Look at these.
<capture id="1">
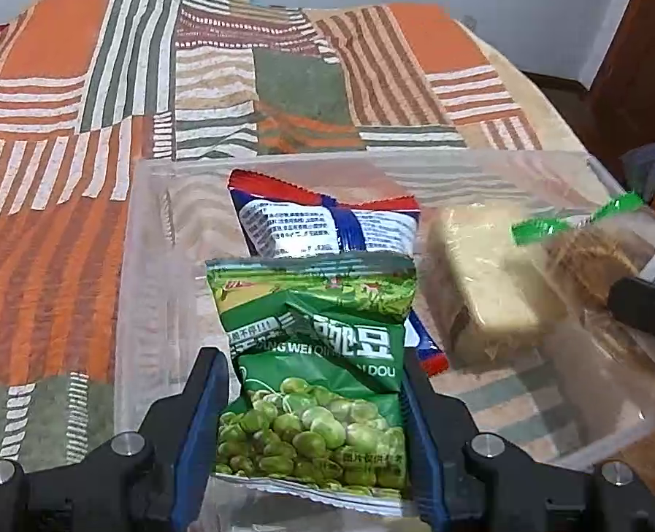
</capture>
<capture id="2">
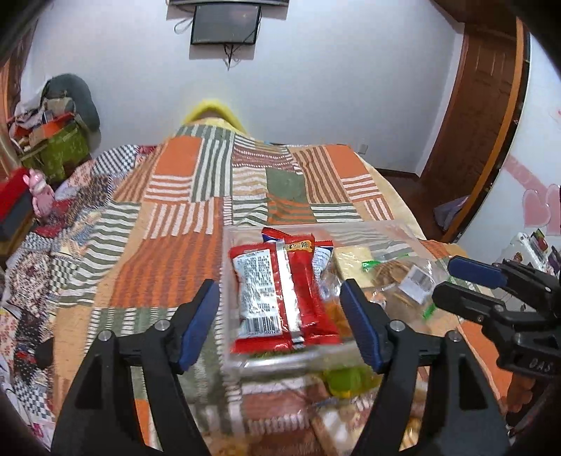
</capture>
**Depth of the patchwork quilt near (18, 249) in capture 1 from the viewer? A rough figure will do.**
0.25 meters.

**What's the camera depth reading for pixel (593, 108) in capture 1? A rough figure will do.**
1.92 meters.

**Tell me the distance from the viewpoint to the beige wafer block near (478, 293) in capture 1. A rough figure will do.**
0.20 meters.

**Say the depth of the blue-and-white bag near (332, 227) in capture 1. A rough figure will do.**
0.18 meters.

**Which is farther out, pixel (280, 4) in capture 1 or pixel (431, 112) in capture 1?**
Pixel (280, 4) in capture 1.

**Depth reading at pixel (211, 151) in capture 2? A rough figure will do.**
0.59 meters.

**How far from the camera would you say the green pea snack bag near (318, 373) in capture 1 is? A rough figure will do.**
0.10 meters.

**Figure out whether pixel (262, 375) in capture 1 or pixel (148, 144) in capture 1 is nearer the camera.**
Pixel (262, 375) in capture 1.

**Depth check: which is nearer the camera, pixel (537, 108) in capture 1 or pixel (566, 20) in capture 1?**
Pixel (537, 108) in capture 1.

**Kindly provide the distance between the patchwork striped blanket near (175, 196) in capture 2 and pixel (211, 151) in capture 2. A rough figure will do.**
0.20 meters.

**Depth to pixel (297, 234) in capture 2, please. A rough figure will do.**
0.25 meters.

